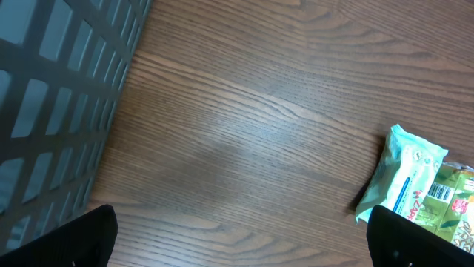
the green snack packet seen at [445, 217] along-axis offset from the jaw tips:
6 inches
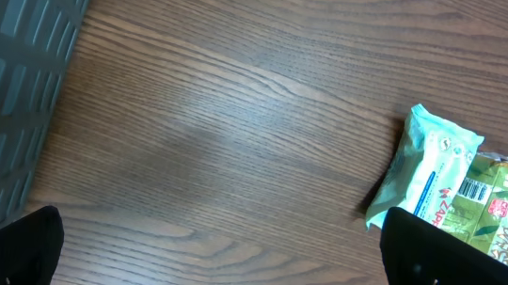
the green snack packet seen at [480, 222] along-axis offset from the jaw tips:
6 inches
